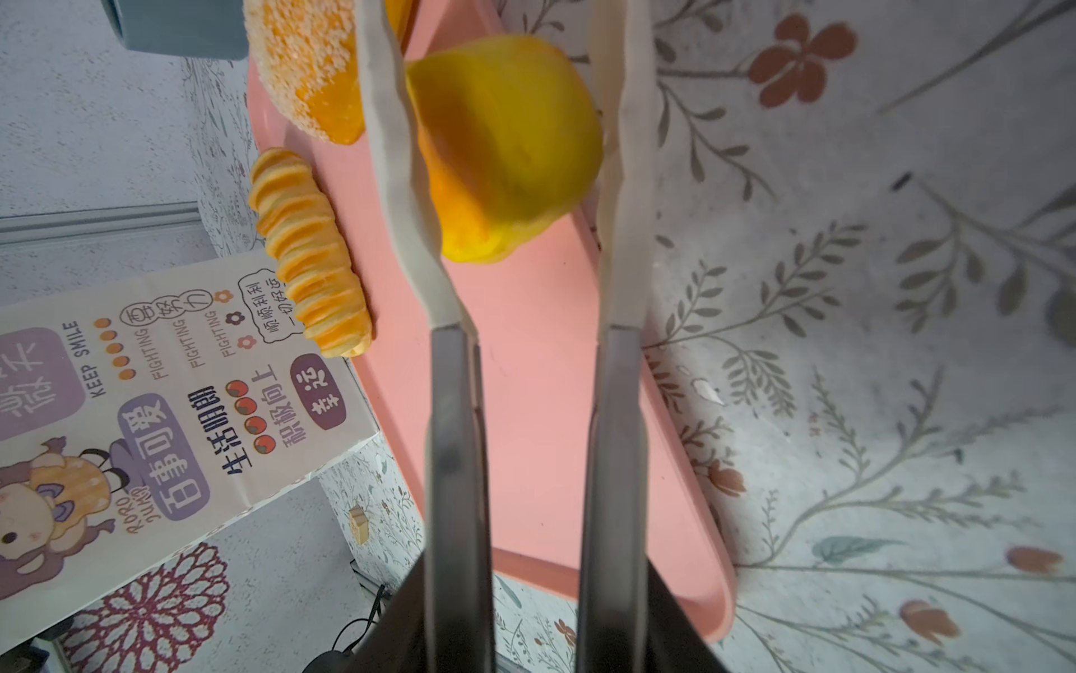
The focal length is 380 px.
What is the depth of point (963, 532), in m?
0.09
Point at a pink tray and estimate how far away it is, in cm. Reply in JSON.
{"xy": [528, 298], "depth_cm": 16.7}
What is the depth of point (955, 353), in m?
0.08
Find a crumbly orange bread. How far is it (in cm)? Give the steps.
Location: (297, 218)
Edges: (278, 267), (343, 239)
Apparent span = √((343 − 278)² + (267 − 239)²) = 71 px
Actual span ≈ 4.7 cm
Distance = focal length × actual span / apparent span = 380 × 4.7 / 71 = 25.2 cm
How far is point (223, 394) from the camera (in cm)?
31.1
